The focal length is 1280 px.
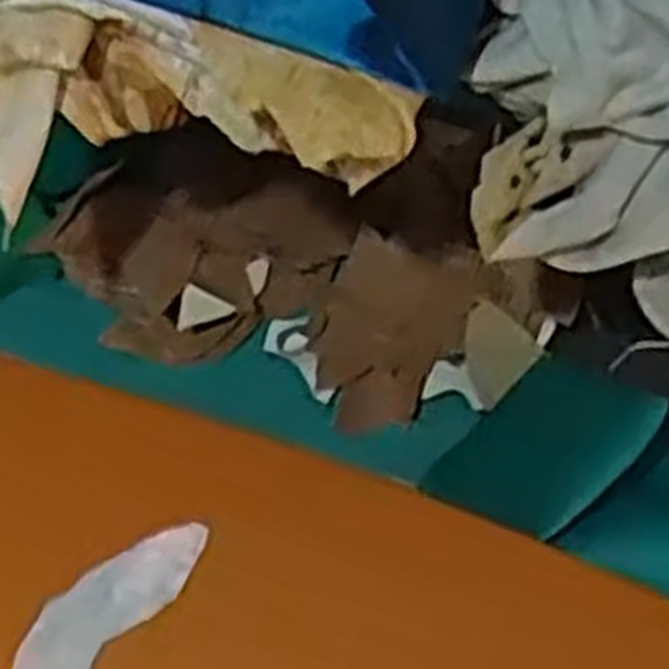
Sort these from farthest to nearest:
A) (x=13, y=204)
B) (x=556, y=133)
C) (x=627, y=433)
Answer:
(x=627, y=433), (x=13, y=204), (x=556, y=133)

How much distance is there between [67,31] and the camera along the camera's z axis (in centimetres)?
57.6

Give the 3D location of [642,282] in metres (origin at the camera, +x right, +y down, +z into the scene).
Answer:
(0.142, -0.024, 0.587)

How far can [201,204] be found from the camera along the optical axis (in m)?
0.823

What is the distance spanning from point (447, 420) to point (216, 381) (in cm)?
14.0

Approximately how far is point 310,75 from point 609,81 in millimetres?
127

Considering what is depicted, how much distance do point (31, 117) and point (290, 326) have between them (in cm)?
23.7

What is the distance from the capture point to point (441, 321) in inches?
30.42

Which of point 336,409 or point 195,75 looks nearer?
point 195,75

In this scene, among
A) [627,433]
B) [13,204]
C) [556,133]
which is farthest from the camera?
[627,433]

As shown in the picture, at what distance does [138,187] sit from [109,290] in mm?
72

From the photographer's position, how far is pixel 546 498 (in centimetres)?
74.3

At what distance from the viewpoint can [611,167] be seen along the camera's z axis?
536mm

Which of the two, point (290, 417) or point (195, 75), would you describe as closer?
point (195, 75)

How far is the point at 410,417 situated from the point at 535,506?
3.49 inches

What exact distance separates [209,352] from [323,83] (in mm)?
274

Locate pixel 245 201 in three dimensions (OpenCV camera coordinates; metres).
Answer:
(-0.057, -0.086, 0.823)

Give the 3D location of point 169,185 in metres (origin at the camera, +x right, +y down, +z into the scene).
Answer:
(-0.106, -0.096, 0.821)

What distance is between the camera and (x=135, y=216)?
816 millimetres

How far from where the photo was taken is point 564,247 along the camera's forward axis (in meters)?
0.564

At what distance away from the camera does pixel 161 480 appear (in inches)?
25.07

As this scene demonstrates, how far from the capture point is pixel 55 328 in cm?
80.2

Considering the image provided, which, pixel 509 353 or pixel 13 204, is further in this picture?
pixel 509 353
